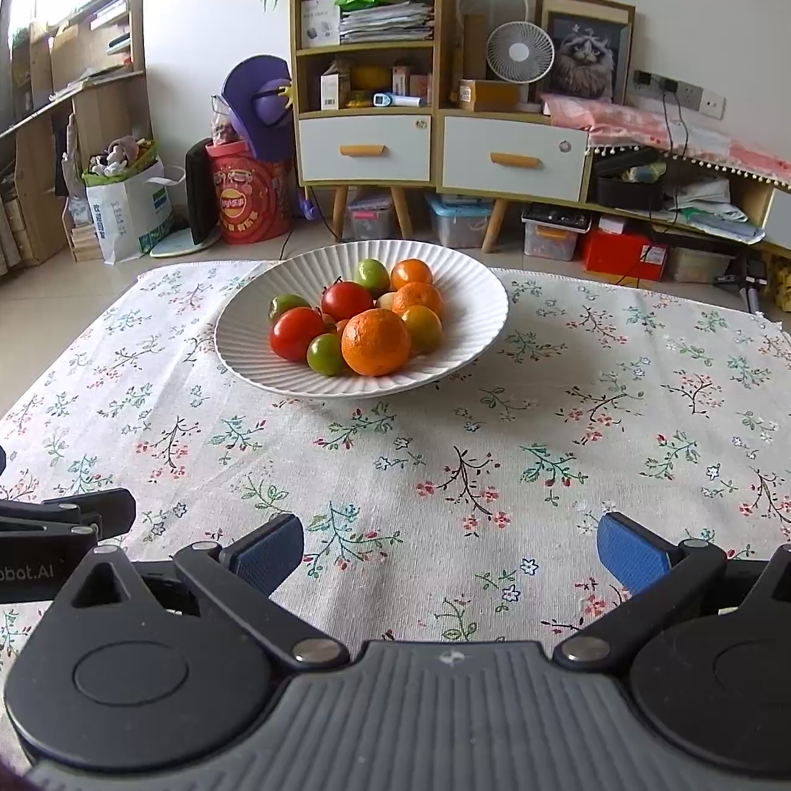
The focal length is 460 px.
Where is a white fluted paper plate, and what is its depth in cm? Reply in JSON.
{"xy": [476, 299], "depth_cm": 33.3}
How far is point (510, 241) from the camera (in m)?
1.28
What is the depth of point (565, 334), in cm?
37.4
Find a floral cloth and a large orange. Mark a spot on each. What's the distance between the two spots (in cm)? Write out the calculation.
Floral cloth: at (448, 507), depth ≈ 24.3 cm
Large orange: at (411, 294), depth ≈ 31.3 cm
Difference across the image ≈ 13.7 cm
Depth difference = 31.3 − 24.3 = 7.0 cm
Total distance = √(difference across the image² + depth difference²) = √(13.7² + 7.0²) = 15.4 cm
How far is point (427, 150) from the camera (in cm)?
103.5
